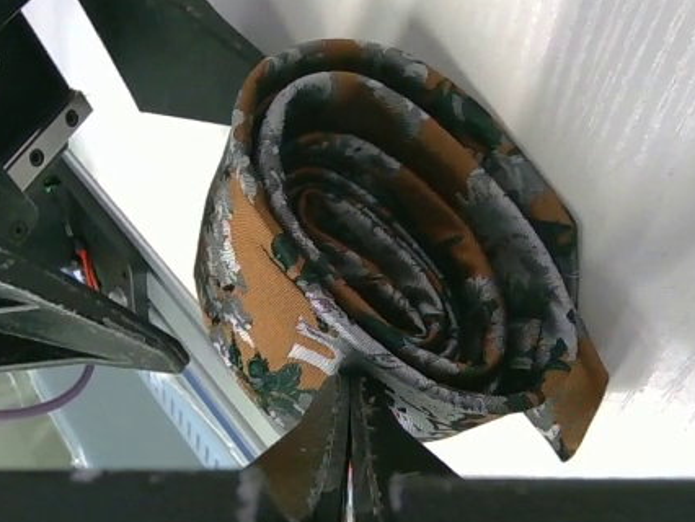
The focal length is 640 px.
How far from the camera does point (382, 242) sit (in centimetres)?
16.9

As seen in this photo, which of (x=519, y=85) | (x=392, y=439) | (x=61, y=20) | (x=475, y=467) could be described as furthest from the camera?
(x=61, y=20)

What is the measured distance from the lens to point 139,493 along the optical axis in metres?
0.038

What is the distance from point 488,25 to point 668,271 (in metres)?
0.077

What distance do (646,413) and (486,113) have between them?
3.63 inches

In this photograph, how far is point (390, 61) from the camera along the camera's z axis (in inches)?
6.94

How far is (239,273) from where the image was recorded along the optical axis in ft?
0.522

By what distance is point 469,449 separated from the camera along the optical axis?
0.766ft

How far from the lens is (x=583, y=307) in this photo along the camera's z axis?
6.84 inches

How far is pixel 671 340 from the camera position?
0.156 m

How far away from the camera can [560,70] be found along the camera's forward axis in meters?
0.155

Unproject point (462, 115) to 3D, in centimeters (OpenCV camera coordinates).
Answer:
(3.1, -3.9, 16.9)

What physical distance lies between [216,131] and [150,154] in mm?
80

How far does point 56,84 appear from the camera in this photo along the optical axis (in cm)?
22.0

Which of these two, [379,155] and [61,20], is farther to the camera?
[61,20]

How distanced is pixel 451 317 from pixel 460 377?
19 millimetres

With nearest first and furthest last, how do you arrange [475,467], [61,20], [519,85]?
[519,85] < [475,467] < [61,20]

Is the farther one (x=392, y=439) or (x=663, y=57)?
(x=663, y=57)

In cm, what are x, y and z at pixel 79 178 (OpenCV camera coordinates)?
(-18.3, -5.6, 43.5)

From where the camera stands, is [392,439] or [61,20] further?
[61,20]

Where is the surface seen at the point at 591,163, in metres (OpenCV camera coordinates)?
(0.061, -0.024, 0.157)

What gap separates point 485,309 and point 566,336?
0.075ft

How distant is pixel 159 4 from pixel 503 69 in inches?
4.28
